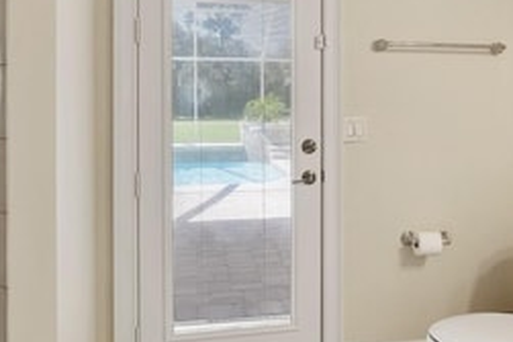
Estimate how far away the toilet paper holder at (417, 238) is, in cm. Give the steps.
Edges: (399, 236), (451, 241)
Real span ≈ 22.1 cm
Apparent span = √((451 − 399)² + (241 − 236)²) = 52 px
Focal length ≈ 550 px
Distance from the camera = focal length × real span ÷ apparent span = 550 × 22.1 ÷ 52 = 233.8 cm
